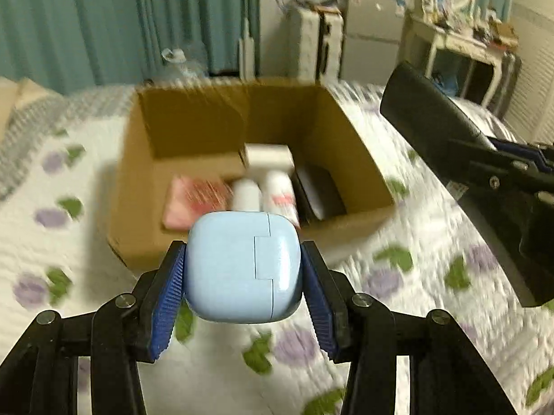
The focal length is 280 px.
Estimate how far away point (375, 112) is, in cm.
42.0
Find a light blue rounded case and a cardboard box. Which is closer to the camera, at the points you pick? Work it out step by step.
Light blue rounded case: at (243, 256), depth ≈ 10.0 cm
Cardboard box: at (181, 130), depth ≈ 31.7 cm
Comparison: 10.0 < 31.7
Closer to the camera: light blue rounded case
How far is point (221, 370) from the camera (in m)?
0.20
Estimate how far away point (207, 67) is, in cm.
201.0
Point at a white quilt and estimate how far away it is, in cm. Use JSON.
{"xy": [246, 389], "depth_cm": 19.1}
